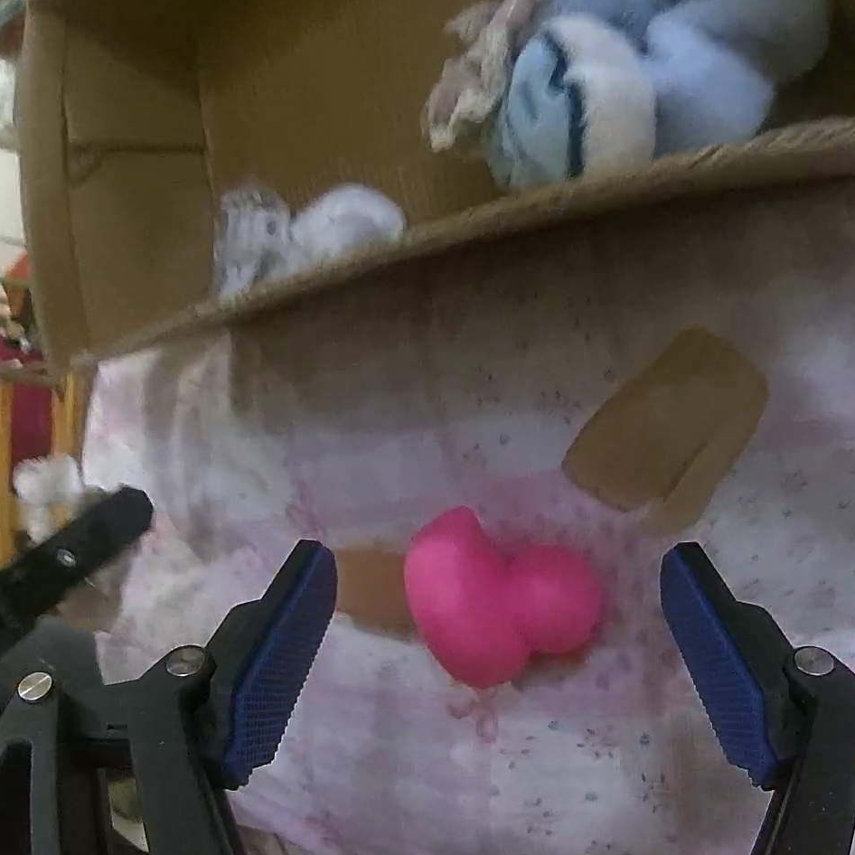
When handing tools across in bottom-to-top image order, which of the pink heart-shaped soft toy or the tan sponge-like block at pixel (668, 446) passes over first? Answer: the pink heart-shaped soft toy
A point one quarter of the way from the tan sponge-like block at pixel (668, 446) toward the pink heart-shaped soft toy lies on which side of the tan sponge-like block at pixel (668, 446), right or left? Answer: left
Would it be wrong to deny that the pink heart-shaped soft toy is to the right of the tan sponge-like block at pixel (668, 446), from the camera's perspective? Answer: no
